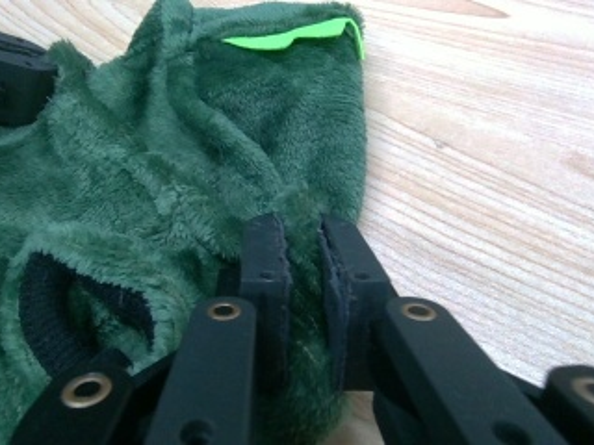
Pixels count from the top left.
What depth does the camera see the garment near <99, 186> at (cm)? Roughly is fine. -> I'd estimate 10 cm.
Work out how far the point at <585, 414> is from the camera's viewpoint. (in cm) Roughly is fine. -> Maybe 5 cm.
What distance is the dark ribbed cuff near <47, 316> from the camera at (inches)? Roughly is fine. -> Approximately 3 in.
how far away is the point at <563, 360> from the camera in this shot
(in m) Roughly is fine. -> About 0.10 m from the camera.
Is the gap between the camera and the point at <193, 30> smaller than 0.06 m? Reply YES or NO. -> NO.
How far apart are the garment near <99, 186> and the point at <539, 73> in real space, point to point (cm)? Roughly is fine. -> The distance is about 14 cm.
